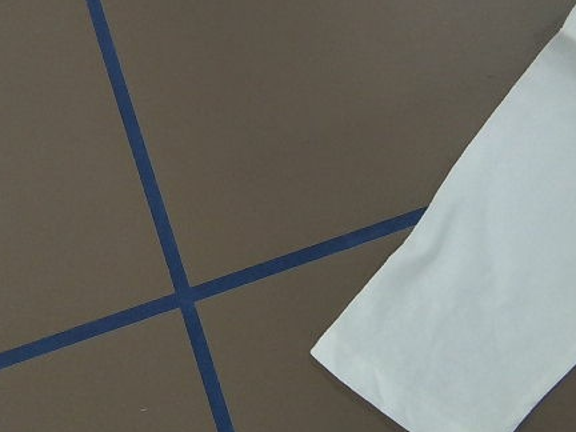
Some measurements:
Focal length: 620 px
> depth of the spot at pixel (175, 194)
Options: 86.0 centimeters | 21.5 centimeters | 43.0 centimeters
43.0 centimeters
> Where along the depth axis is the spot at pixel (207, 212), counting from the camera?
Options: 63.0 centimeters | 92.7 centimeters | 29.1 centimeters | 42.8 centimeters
42.8 centimeters
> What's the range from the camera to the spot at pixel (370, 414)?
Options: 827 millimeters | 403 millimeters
403 millimeters
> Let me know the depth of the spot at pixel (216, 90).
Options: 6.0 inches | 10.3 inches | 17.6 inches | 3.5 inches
17.6 inches
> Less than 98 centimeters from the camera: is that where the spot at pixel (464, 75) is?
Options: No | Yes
Yes
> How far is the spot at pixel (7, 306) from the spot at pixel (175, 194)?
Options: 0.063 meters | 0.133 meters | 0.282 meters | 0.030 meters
0.133 meters
